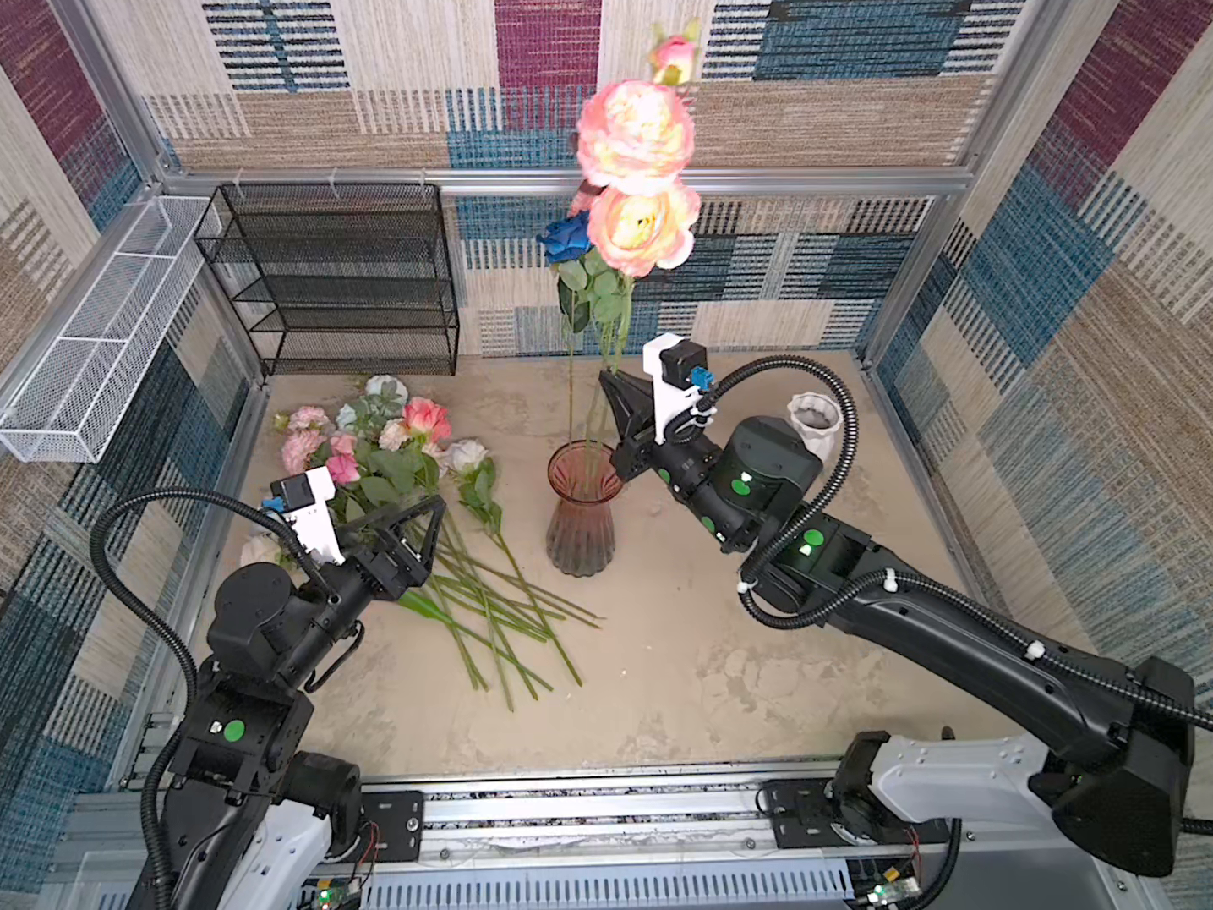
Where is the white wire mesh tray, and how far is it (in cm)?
(128, 302), 83.4 cm
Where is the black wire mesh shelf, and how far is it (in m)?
(326, 279), 1.127 m
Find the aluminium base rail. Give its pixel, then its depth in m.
(685, 831), 0.741 m
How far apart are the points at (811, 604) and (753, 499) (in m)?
0.10
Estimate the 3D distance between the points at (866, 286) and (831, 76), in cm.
41.8
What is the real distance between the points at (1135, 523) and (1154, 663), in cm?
39.6
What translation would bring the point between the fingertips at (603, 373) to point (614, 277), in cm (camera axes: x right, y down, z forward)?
2.2, -12.0, 10.6
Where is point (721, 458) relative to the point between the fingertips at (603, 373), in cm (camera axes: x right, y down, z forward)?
8.0, 7.8, -13.8
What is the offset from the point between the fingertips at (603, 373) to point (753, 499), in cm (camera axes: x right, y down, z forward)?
10.1, 10.9, -14.9
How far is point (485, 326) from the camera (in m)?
1.22
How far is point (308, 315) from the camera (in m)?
1.18
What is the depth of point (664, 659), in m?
0.87
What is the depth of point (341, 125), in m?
0.92
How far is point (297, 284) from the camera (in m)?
1.13
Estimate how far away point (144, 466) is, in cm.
91.6
